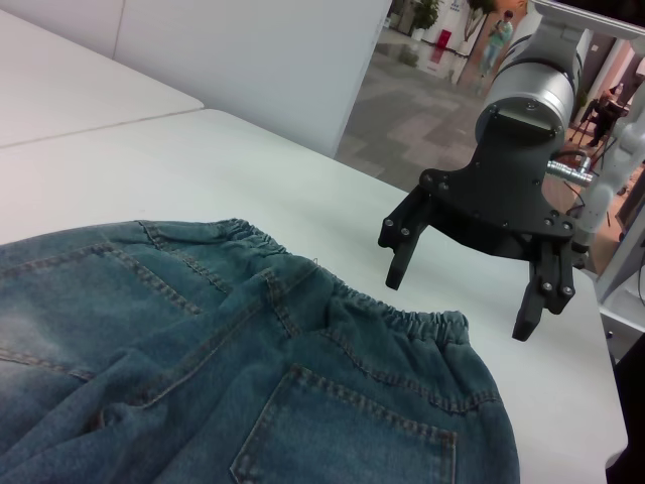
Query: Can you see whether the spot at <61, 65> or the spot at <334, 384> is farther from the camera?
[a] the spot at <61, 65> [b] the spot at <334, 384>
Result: a
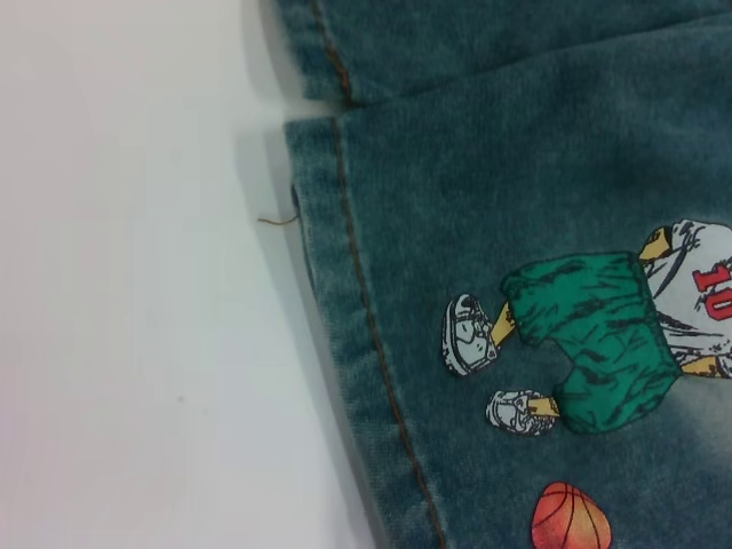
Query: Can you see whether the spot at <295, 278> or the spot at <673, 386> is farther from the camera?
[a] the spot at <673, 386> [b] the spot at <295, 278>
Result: a
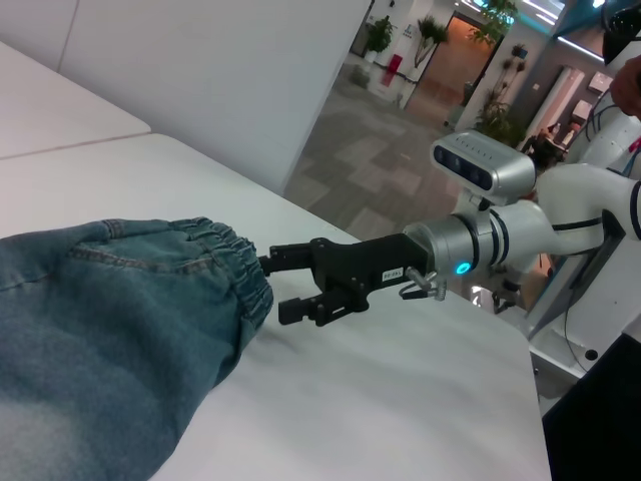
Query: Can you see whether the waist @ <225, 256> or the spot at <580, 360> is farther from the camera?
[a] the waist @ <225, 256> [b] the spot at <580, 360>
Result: b
